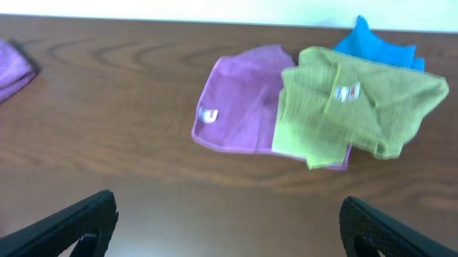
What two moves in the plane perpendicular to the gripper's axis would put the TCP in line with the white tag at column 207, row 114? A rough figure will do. left by 4 centimetres; down by 8 centimetres
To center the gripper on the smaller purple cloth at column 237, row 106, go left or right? right
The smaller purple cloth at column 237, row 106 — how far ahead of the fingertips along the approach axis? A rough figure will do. 32 centimetres
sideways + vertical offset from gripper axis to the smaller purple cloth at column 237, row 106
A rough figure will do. right by 2 centimetres; down by 7 centimetres
